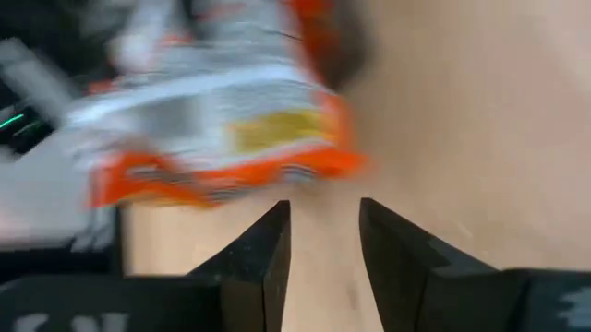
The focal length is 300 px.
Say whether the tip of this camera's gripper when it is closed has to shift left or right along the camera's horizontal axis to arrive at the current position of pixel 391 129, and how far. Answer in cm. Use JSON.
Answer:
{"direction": "right", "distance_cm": 5.1}

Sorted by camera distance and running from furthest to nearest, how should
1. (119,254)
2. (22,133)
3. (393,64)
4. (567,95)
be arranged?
1. (22,133)
2. (119,254)
3. (393,64)
4. (567,95)

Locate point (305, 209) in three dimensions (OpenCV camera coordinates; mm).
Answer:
(8, 30, 212)

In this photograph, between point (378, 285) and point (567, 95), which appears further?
point (567, 95)

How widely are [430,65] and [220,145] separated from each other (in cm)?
13.9

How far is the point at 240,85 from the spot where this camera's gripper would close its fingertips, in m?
0.067

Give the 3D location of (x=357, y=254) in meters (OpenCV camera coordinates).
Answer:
(0.040, 0.055, 0.188)

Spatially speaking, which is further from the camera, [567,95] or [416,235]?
[567,95]

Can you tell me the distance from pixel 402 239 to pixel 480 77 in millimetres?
140

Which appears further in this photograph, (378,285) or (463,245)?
(463,245)

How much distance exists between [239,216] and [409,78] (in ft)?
0.527

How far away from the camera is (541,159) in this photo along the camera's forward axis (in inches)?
5.82

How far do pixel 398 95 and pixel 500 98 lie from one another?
55mm

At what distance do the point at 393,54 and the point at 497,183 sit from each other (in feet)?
0.332

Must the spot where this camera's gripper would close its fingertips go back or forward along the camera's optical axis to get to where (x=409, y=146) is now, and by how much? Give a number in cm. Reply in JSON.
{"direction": "forward", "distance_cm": 7.3}

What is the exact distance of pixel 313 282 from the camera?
20.0cm

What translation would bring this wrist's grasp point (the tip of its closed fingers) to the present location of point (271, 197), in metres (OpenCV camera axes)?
(-0.028, 0.005, 0.119)

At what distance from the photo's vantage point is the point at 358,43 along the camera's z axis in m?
0.211

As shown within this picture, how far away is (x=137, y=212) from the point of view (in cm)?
31.8

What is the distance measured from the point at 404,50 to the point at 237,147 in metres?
0.134

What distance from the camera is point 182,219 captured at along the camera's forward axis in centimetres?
27.8

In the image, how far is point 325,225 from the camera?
202 mm

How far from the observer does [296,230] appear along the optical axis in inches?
8.38

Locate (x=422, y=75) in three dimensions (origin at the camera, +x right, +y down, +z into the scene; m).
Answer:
(0.080, -0.057, 0.185)

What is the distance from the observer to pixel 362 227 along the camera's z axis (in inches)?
4.10

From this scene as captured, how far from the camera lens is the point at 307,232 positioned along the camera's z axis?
20.8 cm

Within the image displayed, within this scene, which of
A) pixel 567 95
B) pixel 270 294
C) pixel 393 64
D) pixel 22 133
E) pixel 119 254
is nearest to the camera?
pixel 270 294
